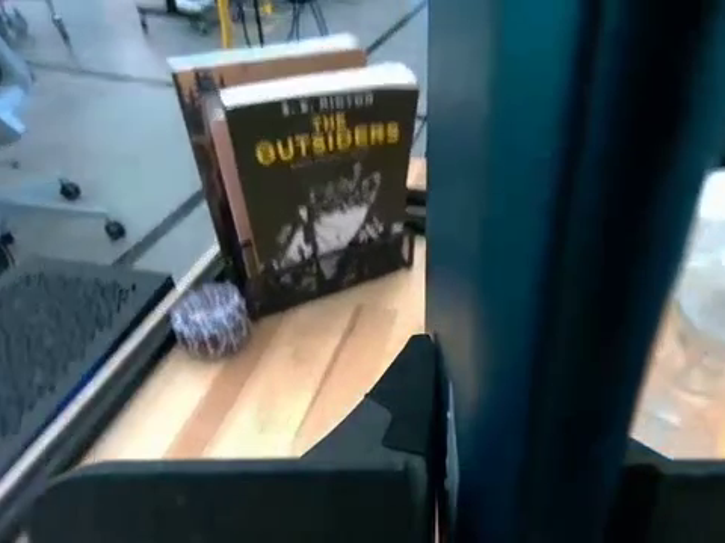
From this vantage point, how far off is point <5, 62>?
Approximately 57in.
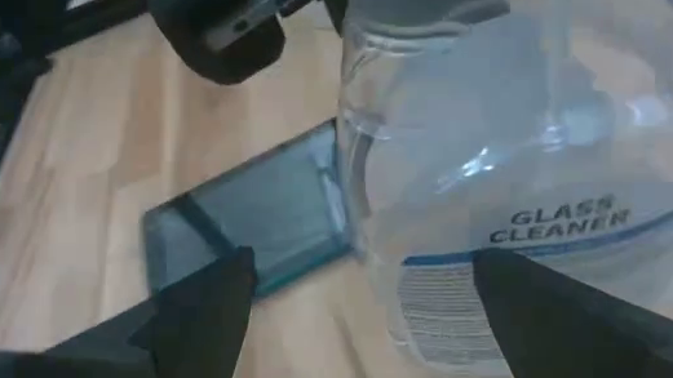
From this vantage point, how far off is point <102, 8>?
Approximately 23in.
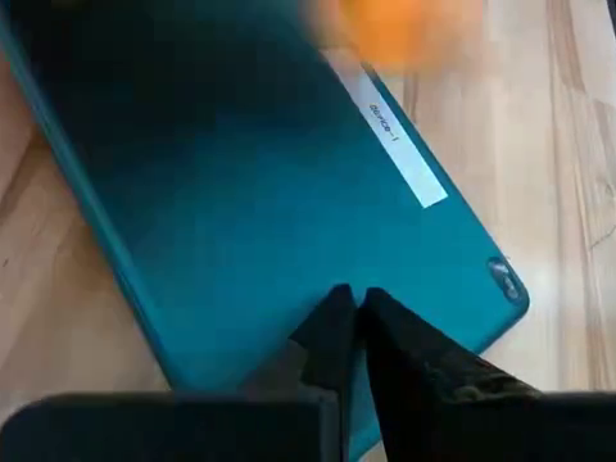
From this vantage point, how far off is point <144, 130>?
Approximately 4in.
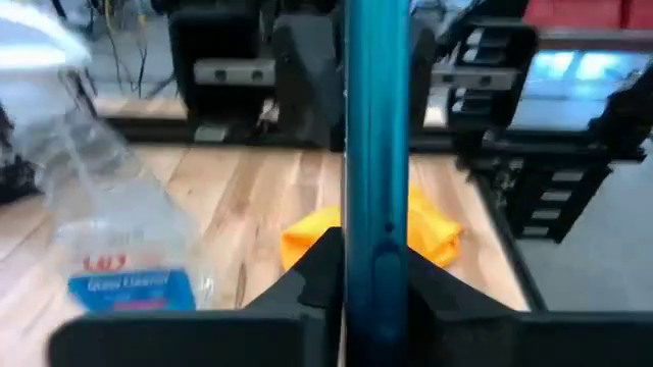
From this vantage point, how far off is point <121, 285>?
Approximately 10in.
